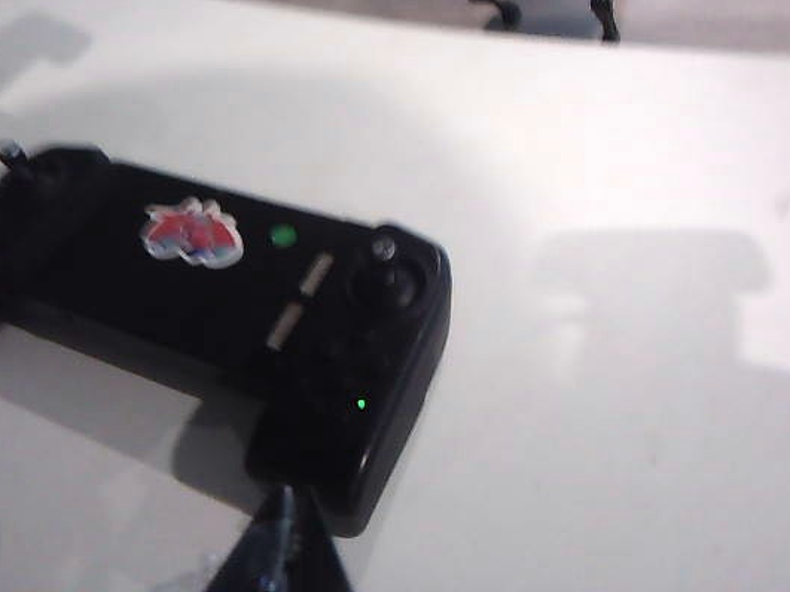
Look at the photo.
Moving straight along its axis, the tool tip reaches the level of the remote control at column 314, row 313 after 127 mm.
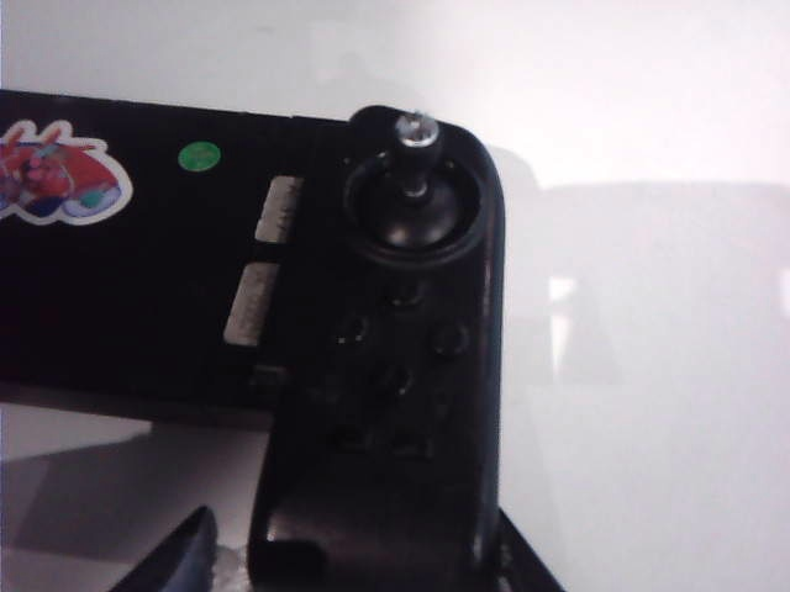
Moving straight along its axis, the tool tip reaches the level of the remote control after 43 mm.
